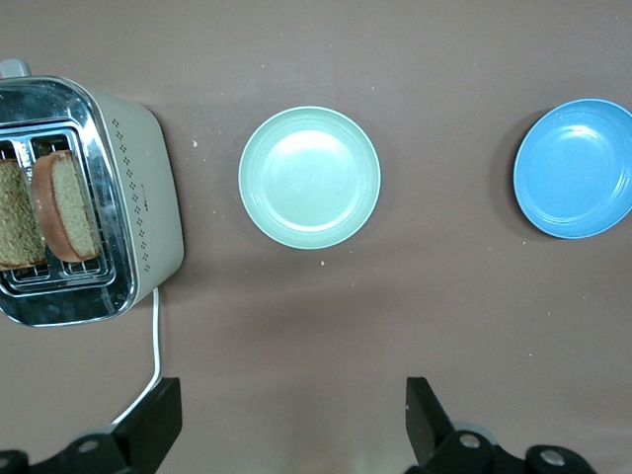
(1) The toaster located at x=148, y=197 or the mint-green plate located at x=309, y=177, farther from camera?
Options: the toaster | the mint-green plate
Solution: the mint-green plate
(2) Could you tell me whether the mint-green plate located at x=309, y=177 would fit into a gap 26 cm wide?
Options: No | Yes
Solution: Yes
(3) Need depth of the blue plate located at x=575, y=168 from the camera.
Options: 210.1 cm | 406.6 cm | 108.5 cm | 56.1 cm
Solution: 56.1 cm
